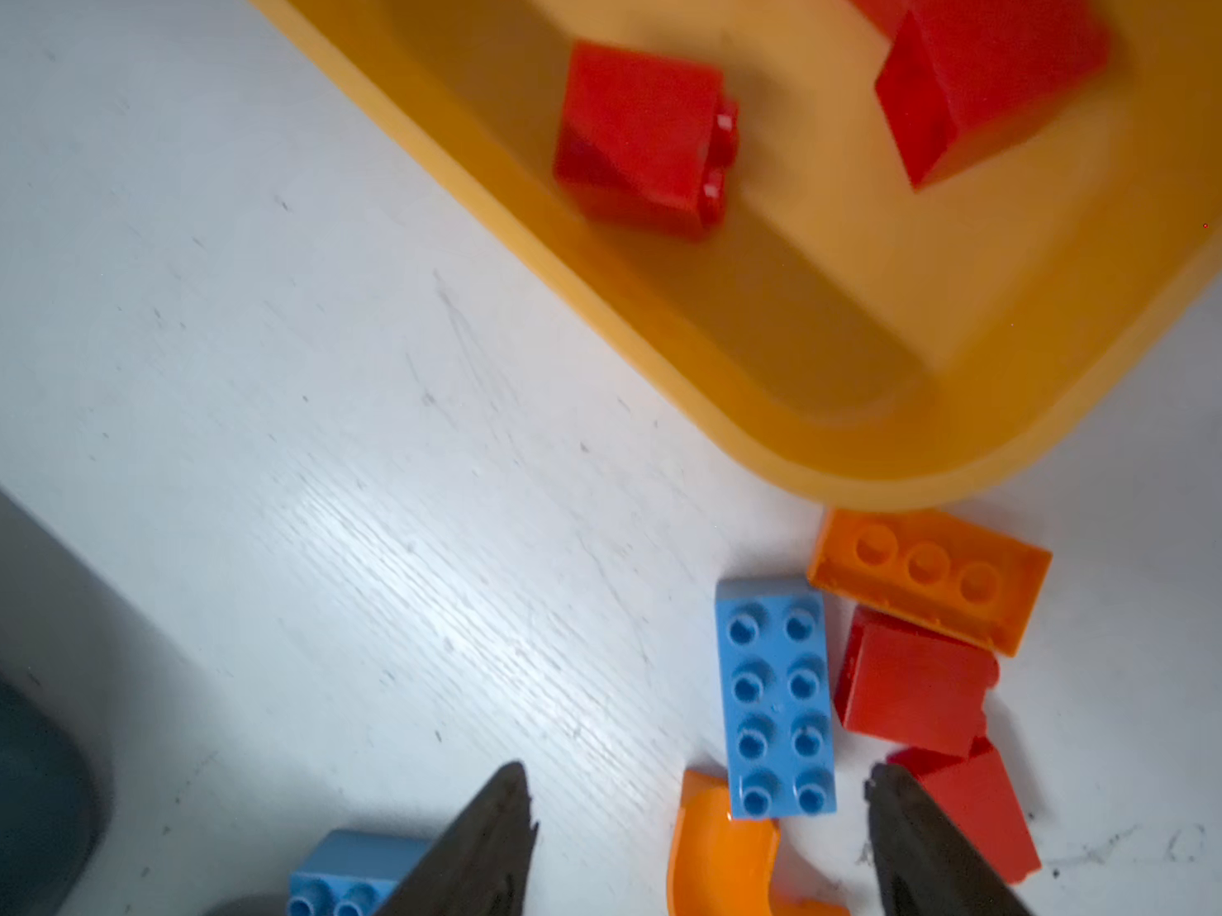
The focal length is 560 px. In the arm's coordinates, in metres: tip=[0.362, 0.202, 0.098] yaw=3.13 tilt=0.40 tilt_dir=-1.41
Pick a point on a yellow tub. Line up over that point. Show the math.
Yellow tub: at (890, 336)
Where the gripper would land: (705, 617)
Offset right in the image ~ 0.056 m
Offset up in the image ~ 0.084 m
Image right, in the arm's axes = (cos(yaw), sin(yaw)) = (cos(3.13), sin(3.13)) = (-1.000, 0.012)
Image up, in the arm's axes = (-sin(yaw), cos(yaw)) = (-0.012, -1.000)
Move = offset right * image right + offset up * image up = 0.056 * (-1.000, 0.012) + 0.084 * (-0.012, -1.000) = (-0.057, -0.083) m
New position = tip + move = (0.362, 0.202) + (-0.057, -0.083) = (0.305, 0.119) m
Length of the move = sqrt((-0.057)**2 + (-0.083)**2) = 0.101 m
Lined up to begin with (within 0.02 m)? 0.101 >= 0.02, so no
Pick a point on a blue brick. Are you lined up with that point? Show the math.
Blue brick: at (768, 611)
Where the gripper would land: (705, 617)
Offset right in the image ~ 0.020 m
Offset up in the image ~ 0.007 m
Image right, in the arm's axes = (cos(yaw), sin(yaw)) = (cos(3.13), sin(3.13)) = (-1.000, 0.012)
Image up, in the arm's axes = (-sin(yaw), cos(yaw)) = (-0.012, -1.000)
Move = offset right * image right + offset up * image up = 0.020 * (-1.000, 0.012) + 0.007 * (-0.012, -1.000) = (-0.020, -0.007) m
New position = tip + move = (0.362, 0.202) + (-0.020, -0.007) = (0.342, 0.195) m
Length of the move = sqrt((-0.020)**2 + (-0.007)**2) = 0.021 m
Lined up (within 0.02 m)? 0.021 >= 0.02, so no
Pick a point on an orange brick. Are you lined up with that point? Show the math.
Orange brick: at (944, 573)
Where the gripper would land: (705, 617)
Offset right in the image ~ 0.072 m
Offset up in the image ~ 0.017 m
Image right, in the arm's axes = (cos(yaw), sin(yaw)) = (cos(3.13), sin(3.13)) = (-1.000, 0.012)
Image up, in the arm's axes = (-sin(yaw), cos(yaw)) = (-0.012, -1.000)
Move = offset right * image right + offset up * image up = 0.072 * (-1.000, 0.012) + 0.017 * (-0.012, -1.000) = (-0.072, -0.016) m
New position = tip + move = (0.362, 0.202) + (-0.072, -0.016) = (0.290, 0.186) m
Length of the move = sqrt((-0.072)**2 + (-0.016)**2) = 0.074 m
Lined up (within 0.02 m)? 0.074 >= 0.02, so no
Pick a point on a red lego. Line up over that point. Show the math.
Red lego: at (647, 143)
Where the gripper would land: (705, 617)
Offset right in the image ~ -0.012 m
Offset up in the image ~ 0.124 m
Image right, in the arm's axes = (cos(yaw), sin(yaw)) = (cos(3.13), sin(3.13)) = (-1.000, 0.012)
Image up, in the arm's axes = (-sin(yaw), cos(yaw)) = (-0.012, -1.000)
Move = offset right * image right + offset up * image up = -0.012 * (-1.000, 0.012) + 0.124 * (-0.012, -1.000) = (0.011, -0.124) m
New position = tip + move = (0.362, 0.202) + (0.011, -0.124) = (0.373, 0.078) m
Length of the move = sqrt(0.011**2 + (-0.124)**2) = 0.124 m
Lined up to begin with (within 0.02 m)? 0.124 >= 0.02, so no
